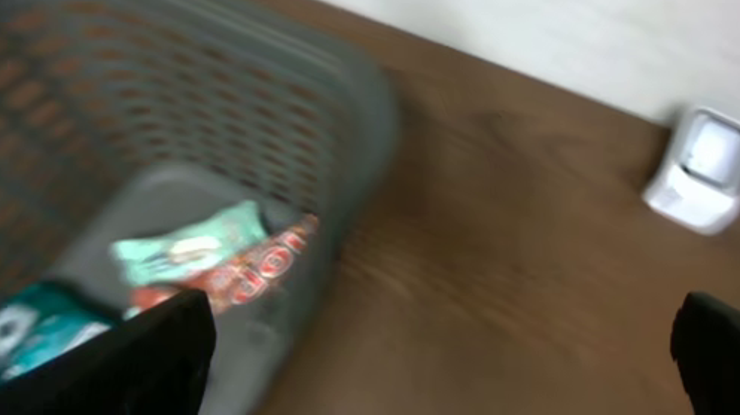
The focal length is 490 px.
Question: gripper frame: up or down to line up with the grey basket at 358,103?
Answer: You'd move down.

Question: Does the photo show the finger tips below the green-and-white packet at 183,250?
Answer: Yes.

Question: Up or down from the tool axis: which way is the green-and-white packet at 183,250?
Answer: Go down.

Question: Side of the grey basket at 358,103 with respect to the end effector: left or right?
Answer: Looks like left.

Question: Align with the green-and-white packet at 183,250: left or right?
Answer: Left!

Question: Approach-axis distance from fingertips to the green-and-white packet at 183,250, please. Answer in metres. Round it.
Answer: Close to 0.29 m.

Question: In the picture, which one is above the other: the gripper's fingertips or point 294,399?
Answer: The gripper's fingertips appear above point 294,399 in the picture.

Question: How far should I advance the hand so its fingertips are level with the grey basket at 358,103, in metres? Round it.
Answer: 0.22 m forward.

